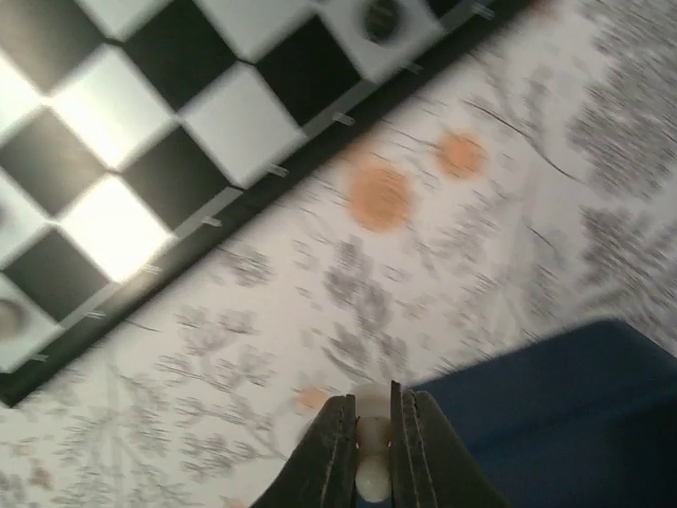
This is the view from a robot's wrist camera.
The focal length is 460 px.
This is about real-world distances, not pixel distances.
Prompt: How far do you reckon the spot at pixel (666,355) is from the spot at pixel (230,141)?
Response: My estimate is 0.197m.

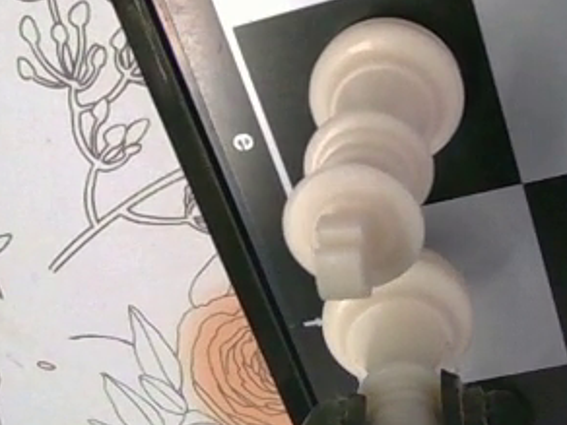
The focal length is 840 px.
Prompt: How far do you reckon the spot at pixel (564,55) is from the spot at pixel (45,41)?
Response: My estimate is 0.082m.

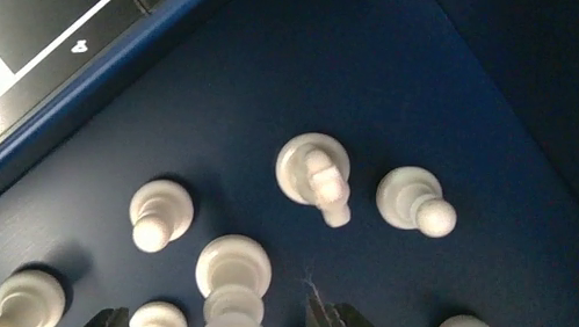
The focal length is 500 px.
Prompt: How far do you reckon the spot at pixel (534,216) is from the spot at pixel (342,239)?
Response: My estimate is 0.050m.

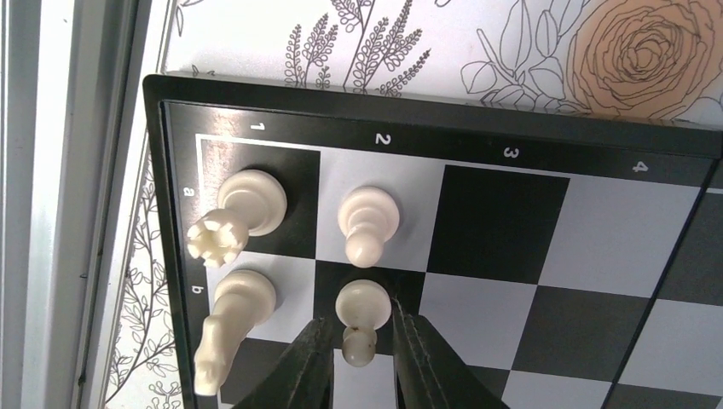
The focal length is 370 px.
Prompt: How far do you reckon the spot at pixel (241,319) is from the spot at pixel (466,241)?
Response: My estimate is 0.063m.

